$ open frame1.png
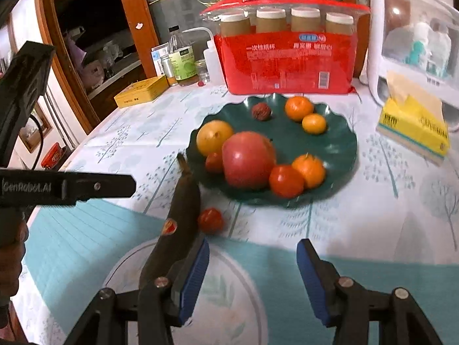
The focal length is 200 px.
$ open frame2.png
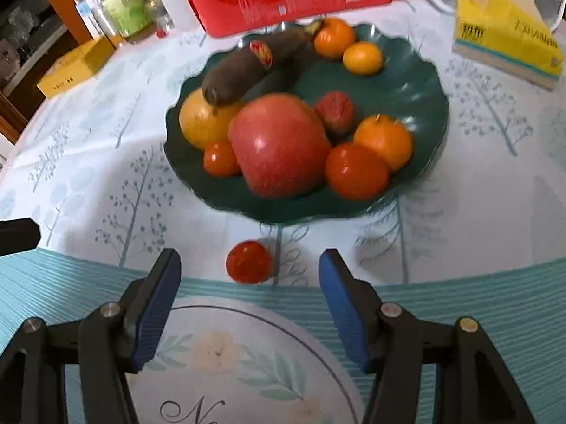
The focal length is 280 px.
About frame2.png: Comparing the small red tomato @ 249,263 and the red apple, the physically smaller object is the small red tomato.
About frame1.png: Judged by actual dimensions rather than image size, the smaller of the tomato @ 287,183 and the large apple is the tomato.
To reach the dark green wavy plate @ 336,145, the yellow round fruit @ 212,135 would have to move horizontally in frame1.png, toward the right.
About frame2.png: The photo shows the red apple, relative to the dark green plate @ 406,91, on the left.
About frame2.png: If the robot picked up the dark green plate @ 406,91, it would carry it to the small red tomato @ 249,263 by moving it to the left in the frame.
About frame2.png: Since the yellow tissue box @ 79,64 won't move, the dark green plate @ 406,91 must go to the left in the image to meet it.
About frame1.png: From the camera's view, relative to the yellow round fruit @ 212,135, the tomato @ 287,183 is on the right.
